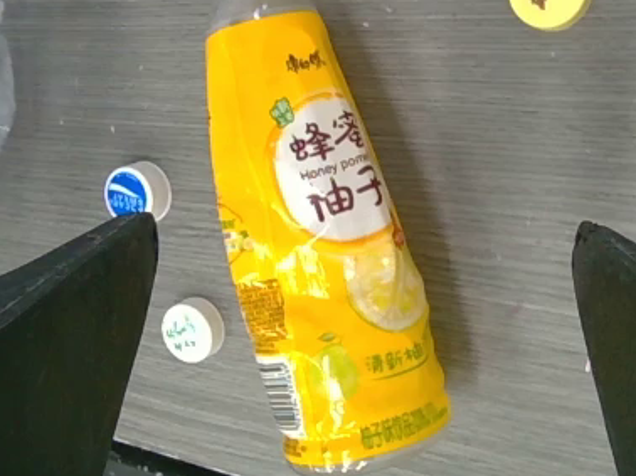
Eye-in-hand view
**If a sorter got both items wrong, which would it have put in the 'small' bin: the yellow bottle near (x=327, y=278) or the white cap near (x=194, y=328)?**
The yellow bottle.

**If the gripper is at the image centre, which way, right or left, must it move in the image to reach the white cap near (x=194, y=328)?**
Left.

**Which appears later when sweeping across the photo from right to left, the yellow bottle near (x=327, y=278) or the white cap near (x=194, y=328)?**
The white cap.

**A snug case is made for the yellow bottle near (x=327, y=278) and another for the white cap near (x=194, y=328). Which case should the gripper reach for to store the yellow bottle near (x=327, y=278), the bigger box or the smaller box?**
The bigger box.

